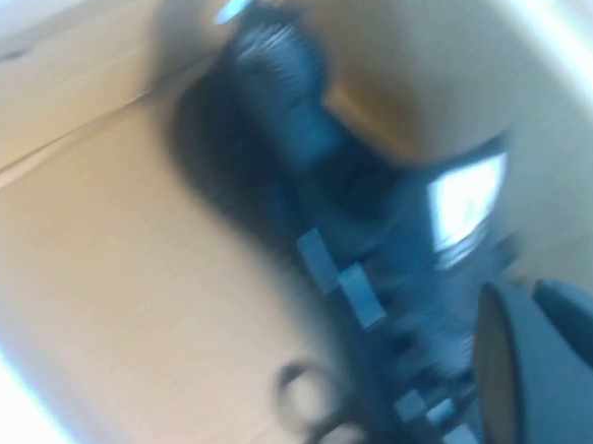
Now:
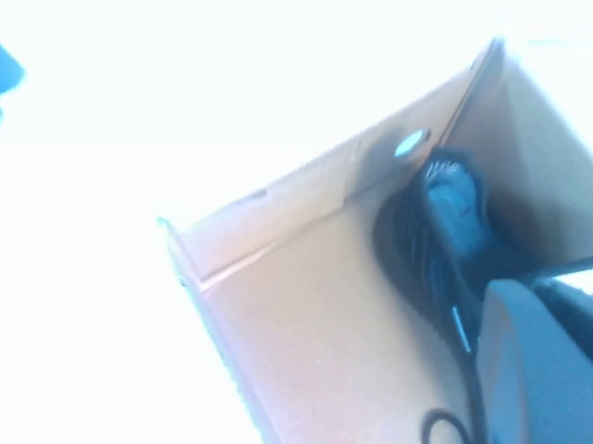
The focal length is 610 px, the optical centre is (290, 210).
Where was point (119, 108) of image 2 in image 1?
out of view
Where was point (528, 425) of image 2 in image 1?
on the gripper
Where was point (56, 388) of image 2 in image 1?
out of view
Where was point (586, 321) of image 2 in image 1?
on the gripper
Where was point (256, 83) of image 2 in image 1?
out of view
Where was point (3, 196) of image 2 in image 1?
out of view
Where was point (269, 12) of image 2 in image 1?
out of view
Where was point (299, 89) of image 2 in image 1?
out of view
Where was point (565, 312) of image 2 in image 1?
on the gripper
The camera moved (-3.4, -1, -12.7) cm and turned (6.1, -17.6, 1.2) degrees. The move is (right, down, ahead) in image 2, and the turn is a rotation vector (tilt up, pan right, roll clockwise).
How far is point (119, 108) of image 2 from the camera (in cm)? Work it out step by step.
Match in image 1: out of view, so can't triangulate
Depth ≈ 47.5 cm
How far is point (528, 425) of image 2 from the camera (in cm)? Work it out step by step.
Match in image 1: it moves with the camera, so can't triangulate
Depth ≈ 7.0 cm
